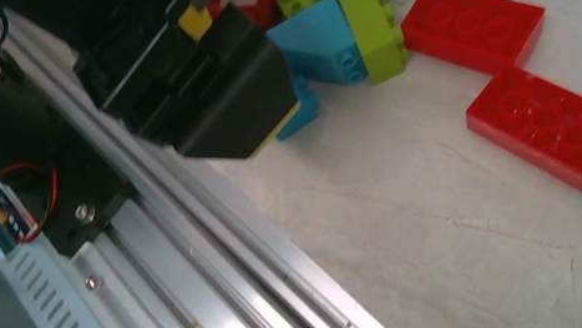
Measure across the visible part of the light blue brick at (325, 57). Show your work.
Real size: about 4.6 cm
Opposite edges: (300, 13), (340, 83)
Apparent size = sqrt((340 - 300)^2 + (83 - 13)^2) = 81 px
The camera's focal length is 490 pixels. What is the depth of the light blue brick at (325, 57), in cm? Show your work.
Distance = focal length * real size / apparent size = 490 * 4.6 / 81 = 27.8 cm
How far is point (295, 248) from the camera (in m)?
0.279
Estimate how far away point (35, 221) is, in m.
0.357
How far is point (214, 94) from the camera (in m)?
0.195
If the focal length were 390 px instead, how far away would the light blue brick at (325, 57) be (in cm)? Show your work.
Distance = focal length * real size / apparent size = 390 * 4.6 / 81 = 22.1 cm
